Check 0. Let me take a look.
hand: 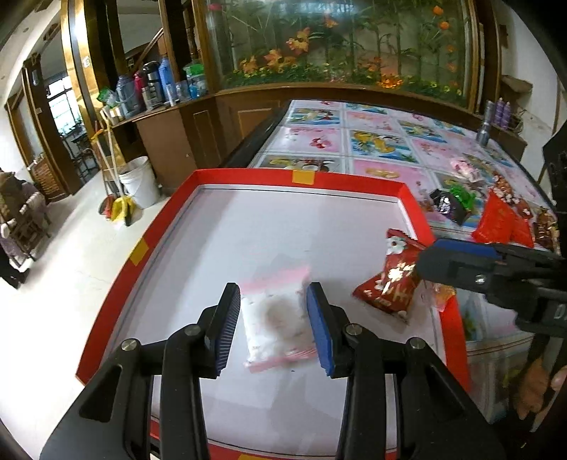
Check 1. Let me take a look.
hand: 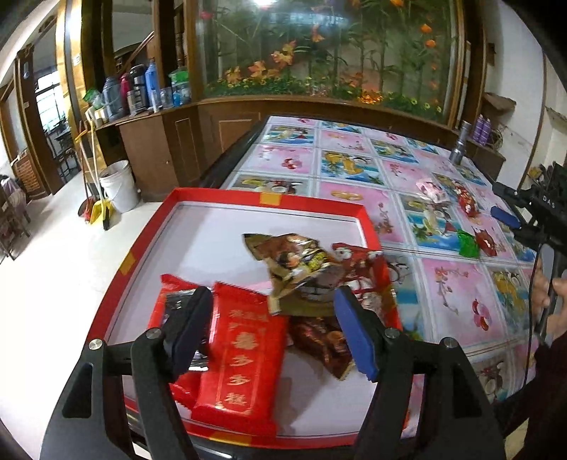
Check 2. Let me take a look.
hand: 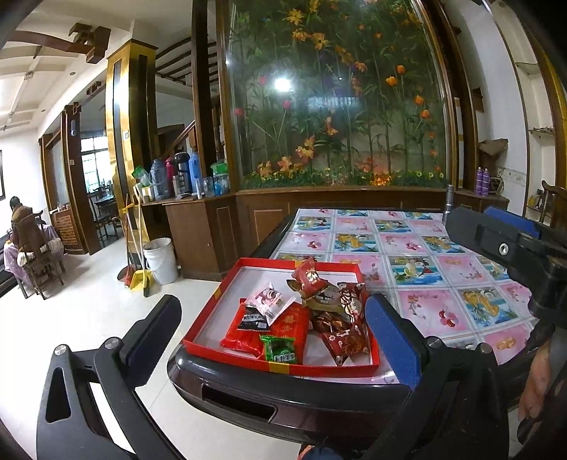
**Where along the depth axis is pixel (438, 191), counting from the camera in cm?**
129.5 cm.

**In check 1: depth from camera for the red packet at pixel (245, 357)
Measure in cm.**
12.8 cm.

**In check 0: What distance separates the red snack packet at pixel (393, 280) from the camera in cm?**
13.3 cm.

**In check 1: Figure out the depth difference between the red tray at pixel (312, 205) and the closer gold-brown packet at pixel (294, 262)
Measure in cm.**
9.5 cm.

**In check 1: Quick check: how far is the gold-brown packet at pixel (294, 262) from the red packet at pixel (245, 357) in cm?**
8.9 cm.

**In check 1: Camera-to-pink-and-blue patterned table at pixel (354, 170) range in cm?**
40.0 cm.

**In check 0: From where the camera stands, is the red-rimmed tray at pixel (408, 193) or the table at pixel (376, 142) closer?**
The red-rimmed tray.

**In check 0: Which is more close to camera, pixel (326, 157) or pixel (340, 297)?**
Pixel (340, 297).

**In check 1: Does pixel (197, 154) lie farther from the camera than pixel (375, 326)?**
Yes.

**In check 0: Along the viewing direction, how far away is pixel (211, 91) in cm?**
116.3 cm.

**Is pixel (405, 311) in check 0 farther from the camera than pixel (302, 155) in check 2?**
No.

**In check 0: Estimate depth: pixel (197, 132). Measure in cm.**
129.7 cm.

